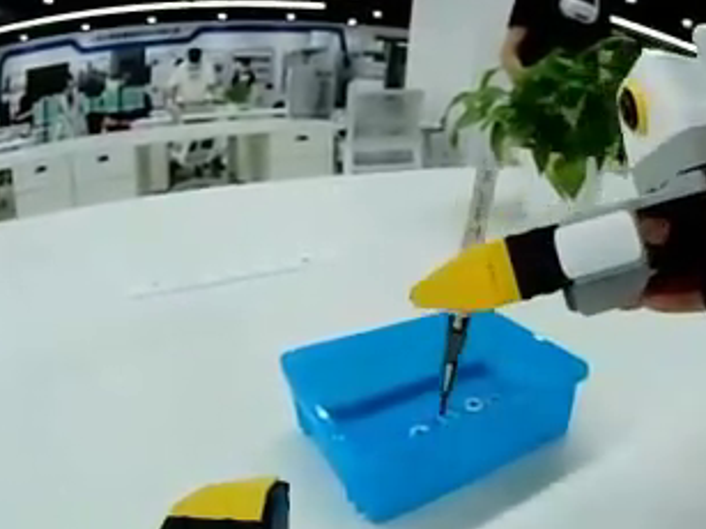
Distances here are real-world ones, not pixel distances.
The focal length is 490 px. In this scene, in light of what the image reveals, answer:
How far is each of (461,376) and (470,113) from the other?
0.55 metres

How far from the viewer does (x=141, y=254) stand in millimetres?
685

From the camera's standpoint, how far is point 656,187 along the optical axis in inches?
7.66

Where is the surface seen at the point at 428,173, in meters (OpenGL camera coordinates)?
(0.195, 0.238, -1.255)

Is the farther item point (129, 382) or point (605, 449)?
point (129, 382)

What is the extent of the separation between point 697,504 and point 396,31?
5.88 m

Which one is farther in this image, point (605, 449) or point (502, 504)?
point (605, 449)

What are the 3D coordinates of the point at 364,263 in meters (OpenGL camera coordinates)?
(0.015, 0.001, -0.628)

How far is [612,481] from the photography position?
0.24 m

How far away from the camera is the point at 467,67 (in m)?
3.02

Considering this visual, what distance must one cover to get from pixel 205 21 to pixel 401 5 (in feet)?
7.64

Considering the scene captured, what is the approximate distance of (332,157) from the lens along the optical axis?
9.373 ft

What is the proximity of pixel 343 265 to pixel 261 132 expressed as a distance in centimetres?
230.3

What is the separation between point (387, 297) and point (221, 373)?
0.20 meters

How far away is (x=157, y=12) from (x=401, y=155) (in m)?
3.99

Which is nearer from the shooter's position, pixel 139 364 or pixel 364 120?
pixel 139 364

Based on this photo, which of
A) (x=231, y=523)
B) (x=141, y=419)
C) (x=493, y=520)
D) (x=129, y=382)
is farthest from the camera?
(x=129, y=382)

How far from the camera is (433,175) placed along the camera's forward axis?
1230 millimetres

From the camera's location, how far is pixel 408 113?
3.10 meters

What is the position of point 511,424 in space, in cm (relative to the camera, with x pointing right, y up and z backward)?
(8.8, -9.5, -26.2)

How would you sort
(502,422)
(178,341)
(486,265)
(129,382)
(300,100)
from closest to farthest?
(486,265), (502,422), (129,382), (178,341), (300,100)

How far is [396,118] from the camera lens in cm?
308.3

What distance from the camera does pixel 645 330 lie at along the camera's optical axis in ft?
1.36
